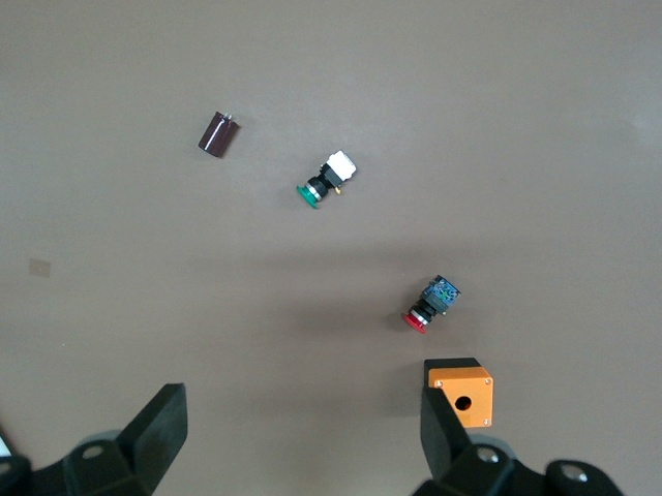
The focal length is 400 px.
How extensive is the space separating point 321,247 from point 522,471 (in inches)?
18.11

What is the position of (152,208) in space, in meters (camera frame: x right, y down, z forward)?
(-0.248, -0.057, 0.547)

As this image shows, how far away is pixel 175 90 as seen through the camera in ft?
1.71

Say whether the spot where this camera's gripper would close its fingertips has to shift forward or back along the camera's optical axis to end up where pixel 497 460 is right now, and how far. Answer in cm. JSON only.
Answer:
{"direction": "back", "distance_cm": 6.3}

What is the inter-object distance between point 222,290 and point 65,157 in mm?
277

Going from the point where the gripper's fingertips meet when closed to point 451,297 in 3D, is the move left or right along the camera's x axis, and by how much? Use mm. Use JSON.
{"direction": "right", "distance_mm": 169}

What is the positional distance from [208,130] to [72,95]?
19.3cm

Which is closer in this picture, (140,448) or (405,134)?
(140,448)

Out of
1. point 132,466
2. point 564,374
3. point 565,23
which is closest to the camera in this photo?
point 132,466

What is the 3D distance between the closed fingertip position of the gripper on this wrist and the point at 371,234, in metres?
0.40

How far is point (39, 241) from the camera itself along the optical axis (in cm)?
55.5

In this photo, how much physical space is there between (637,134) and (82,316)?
0.81 meters

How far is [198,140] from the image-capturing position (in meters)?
0.53

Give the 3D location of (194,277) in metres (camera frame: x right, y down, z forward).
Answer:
(-0.195, 0.039, 0.563)

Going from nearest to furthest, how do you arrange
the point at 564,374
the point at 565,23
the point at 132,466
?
1. the point at 132,466
2. the point at 565,23
3. the point at 564,374

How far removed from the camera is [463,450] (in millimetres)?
111

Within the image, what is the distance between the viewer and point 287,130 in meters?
0.53

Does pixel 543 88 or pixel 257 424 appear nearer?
pixel 543 88

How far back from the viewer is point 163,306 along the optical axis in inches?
22.42

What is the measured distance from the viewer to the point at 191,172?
0.54 metres

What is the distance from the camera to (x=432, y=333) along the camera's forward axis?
57.6 centimetres

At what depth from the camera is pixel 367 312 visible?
571mm

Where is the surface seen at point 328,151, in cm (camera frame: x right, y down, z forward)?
(-0.7, -13.1, 53.4)

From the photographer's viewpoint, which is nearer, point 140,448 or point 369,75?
point 140,448

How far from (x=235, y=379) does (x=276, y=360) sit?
6.9cm

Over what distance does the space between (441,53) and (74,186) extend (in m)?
0.52

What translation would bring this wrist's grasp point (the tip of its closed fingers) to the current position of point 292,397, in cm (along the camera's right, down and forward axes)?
(-5.1, 15.9, 42.8)
